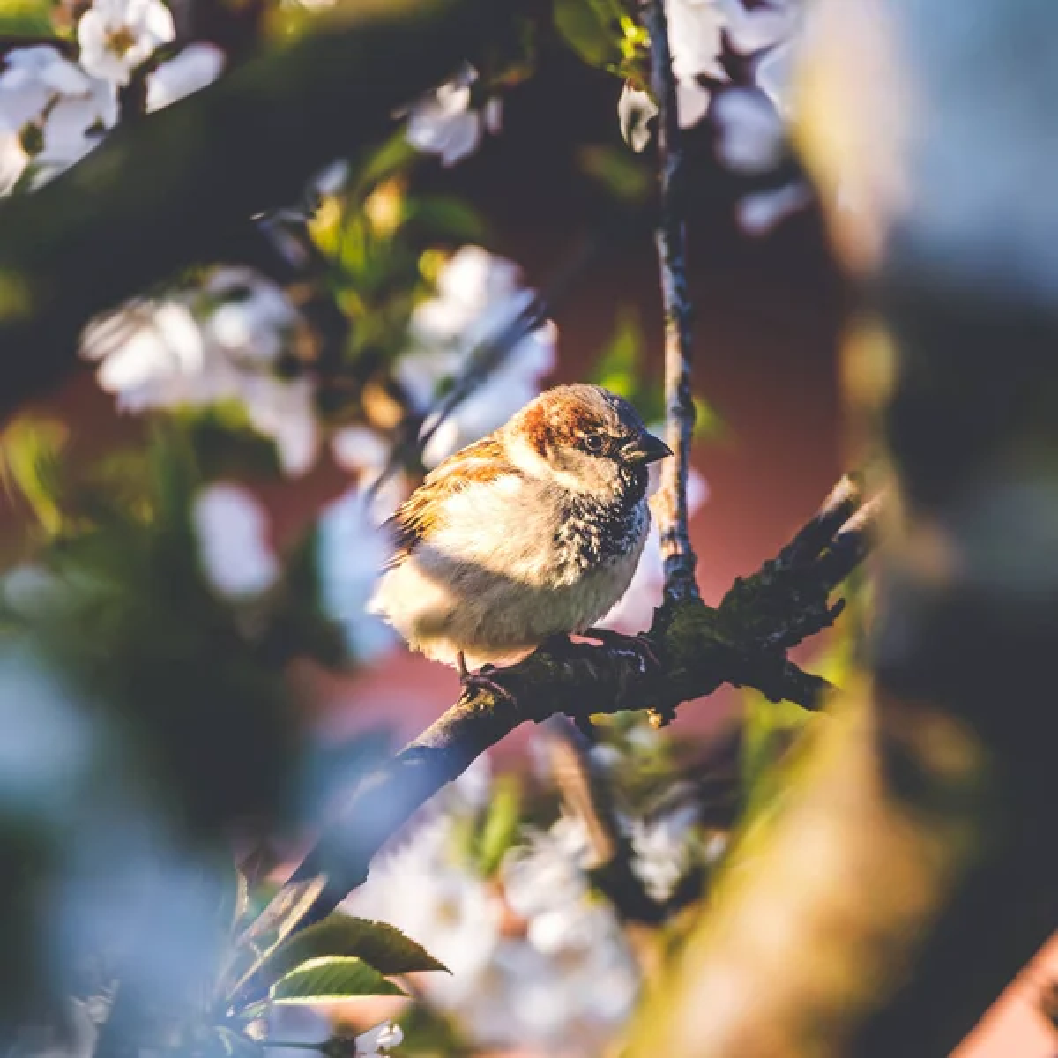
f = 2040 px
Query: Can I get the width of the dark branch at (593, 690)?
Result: Approximately 2.1 cm.
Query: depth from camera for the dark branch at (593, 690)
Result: Maybe 59.6 cm.
